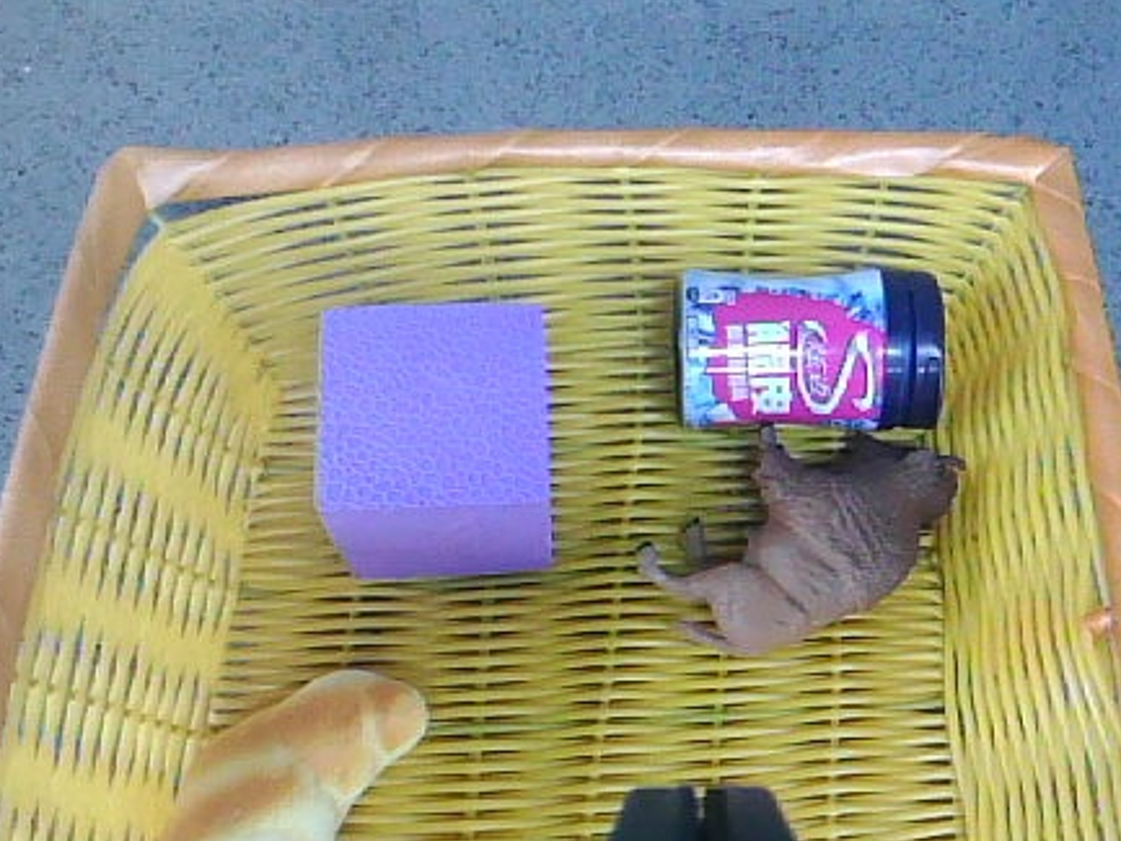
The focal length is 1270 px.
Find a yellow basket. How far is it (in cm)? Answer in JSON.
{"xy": [969, 749], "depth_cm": 36.2}
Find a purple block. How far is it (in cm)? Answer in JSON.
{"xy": [433, 438], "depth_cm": 33.9}
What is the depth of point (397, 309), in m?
0.352
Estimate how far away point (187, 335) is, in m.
0.382
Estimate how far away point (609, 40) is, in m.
0.484
